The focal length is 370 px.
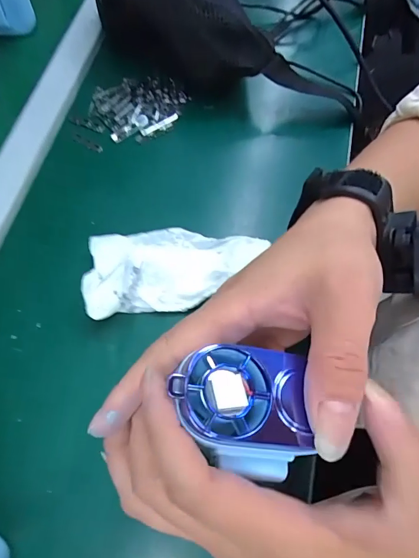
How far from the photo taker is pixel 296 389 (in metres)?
0.14

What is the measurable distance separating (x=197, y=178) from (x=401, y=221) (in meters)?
0.24

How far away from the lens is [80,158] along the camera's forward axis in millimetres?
387

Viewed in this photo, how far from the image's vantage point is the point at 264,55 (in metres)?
0.37

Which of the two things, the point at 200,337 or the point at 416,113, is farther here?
the point at 416,113

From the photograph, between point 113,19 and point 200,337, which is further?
point 113,19

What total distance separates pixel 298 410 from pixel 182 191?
1.007 feet

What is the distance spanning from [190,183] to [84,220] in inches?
4.72

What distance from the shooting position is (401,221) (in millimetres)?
207

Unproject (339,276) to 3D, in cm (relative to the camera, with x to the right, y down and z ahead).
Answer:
(5.1, 0.0, 15.2)

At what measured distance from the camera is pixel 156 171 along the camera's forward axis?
39.2cm

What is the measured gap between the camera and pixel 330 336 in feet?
0.45

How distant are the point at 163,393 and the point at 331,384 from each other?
6.1 cm

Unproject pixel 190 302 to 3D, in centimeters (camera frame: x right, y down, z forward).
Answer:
(-1.6, 2.1, 29.3)

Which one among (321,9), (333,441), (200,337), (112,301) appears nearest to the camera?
(333,441)

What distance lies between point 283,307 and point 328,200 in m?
0.08

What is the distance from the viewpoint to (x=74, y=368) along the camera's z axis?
0.916 feet

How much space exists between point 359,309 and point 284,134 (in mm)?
308

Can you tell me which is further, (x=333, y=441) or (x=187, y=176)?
(x=187, y=176)

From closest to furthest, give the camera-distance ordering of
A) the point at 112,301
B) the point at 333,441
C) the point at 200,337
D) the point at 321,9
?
the point at 333,441 → the point at 200,337 → the point at 112,301 → the point at 321,9

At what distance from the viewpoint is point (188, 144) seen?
39.5 cm

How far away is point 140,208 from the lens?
39.6 cm

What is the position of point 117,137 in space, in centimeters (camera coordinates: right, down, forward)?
(-9.6, -14.3, 38.3)
